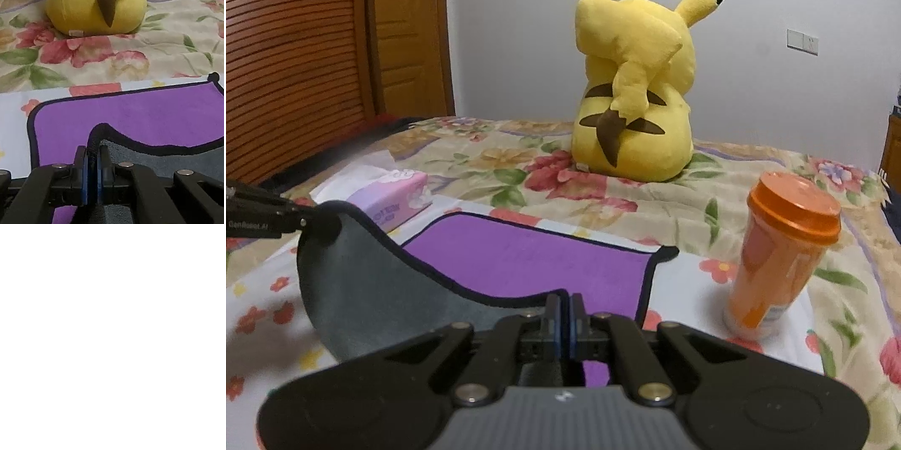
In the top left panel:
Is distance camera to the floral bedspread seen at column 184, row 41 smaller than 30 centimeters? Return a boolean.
False
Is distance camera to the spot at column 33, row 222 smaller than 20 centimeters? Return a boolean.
True
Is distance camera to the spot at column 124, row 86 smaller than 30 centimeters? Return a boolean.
False
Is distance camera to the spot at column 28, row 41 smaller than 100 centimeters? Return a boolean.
True
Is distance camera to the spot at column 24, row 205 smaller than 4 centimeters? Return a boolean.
False
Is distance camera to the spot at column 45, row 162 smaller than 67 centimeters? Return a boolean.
True
